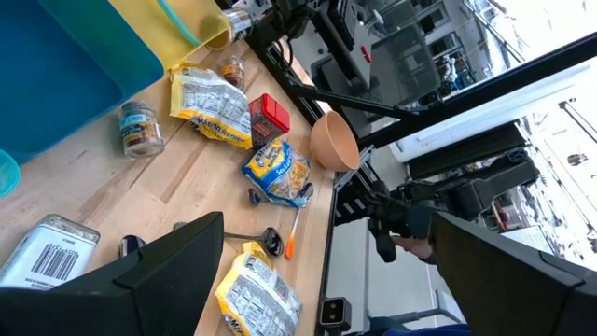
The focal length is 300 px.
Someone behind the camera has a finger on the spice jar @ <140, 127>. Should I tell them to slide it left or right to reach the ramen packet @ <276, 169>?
Right
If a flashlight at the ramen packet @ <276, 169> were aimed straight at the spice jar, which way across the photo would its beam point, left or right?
Left
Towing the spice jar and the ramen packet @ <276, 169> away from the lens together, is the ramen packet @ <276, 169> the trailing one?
No
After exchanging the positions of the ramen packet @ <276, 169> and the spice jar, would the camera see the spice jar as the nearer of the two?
No
